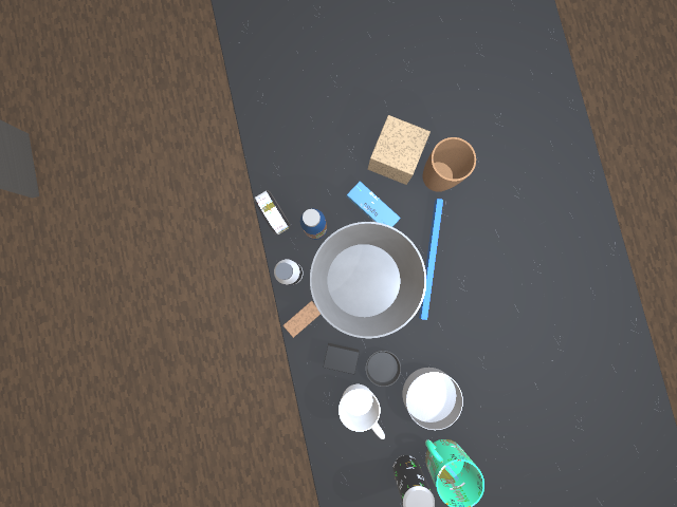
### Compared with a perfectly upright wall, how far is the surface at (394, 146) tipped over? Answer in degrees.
90

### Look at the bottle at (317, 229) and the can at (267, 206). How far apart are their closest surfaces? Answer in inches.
1.0

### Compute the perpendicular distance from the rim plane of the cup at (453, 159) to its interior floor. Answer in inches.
4.5

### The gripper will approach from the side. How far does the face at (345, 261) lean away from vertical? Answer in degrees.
90

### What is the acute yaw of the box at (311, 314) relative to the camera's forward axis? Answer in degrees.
50

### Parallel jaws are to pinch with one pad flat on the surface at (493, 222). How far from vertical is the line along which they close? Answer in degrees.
0

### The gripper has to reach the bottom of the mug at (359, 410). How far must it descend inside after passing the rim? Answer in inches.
2.6

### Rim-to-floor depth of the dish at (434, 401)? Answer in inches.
1.6

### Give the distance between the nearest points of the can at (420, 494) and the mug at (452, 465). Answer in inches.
0.4

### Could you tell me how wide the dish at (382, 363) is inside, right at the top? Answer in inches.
2.6

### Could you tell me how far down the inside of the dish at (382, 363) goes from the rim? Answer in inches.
0.6

